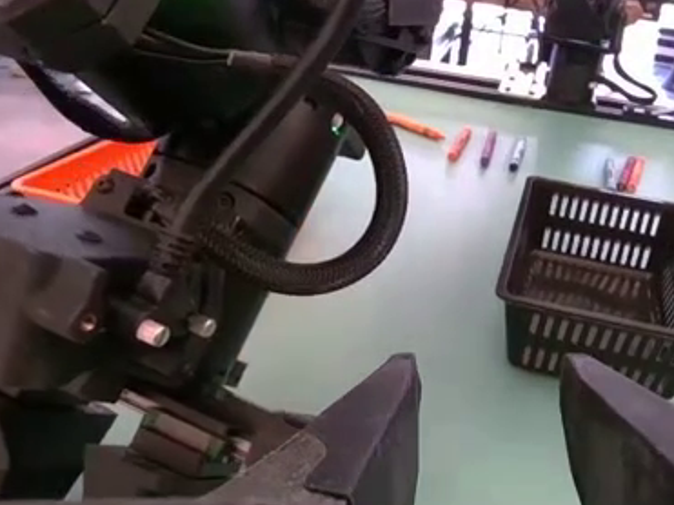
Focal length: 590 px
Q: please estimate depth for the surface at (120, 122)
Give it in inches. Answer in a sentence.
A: From the lens, the surface at (120, 122) is about 7 in away.
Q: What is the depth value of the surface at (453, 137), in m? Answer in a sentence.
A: The distance from the camera to the surface at (453, 137) is 0.66 m.
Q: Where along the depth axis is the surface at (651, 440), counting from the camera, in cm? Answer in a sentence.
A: Seen from the camera, the surface at (651, 440) lies at a depth of 6 cm.
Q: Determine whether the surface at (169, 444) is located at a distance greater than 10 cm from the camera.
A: yes
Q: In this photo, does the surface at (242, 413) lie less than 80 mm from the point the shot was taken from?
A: no
